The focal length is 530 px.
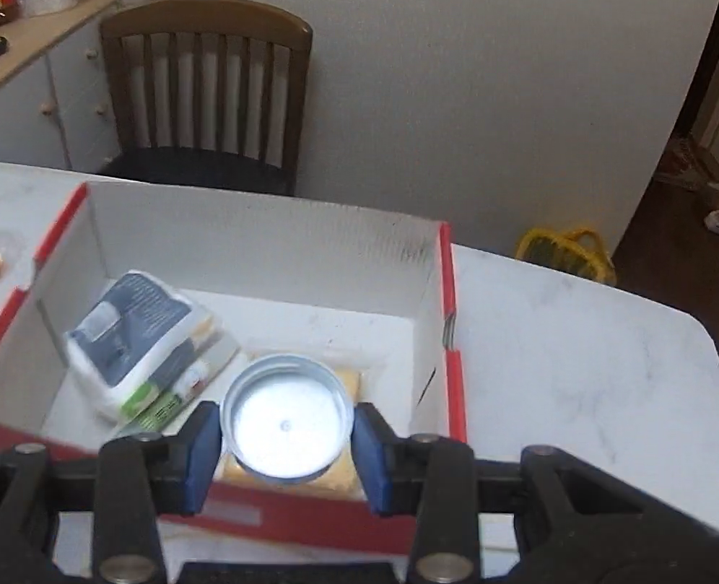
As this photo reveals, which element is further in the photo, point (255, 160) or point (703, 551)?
point (255, 160)

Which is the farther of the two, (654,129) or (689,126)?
(689,126)

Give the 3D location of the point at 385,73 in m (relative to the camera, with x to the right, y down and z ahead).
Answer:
(0.066, -0.467, 1.090)

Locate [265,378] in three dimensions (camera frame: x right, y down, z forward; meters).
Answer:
(-0.027, 0.025, 0.150)

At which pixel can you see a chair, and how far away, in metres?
[206, 84], 1.084 metres

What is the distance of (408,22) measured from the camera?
100.2 centimetres

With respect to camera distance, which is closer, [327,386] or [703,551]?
[703,551]

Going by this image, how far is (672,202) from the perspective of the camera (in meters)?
2.207

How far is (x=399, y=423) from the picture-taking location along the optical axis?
1.282 ft

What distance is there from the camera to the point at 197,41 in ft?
3.297

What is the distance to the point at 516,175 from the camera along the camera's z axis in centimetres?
124.3

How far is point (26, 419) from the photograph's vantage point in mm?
311

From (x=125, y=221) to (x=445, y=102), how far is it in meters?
0.900

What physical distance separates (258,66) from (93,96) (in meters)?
0.358

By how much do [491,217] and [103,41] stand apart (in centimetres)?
100.9

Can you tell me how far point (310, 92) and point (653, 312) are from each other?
2.887 ft

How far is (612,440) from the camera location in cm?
40.4

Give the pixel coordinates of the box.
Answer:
[431,316]

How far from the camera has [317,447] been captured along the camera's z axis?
0.457 ft
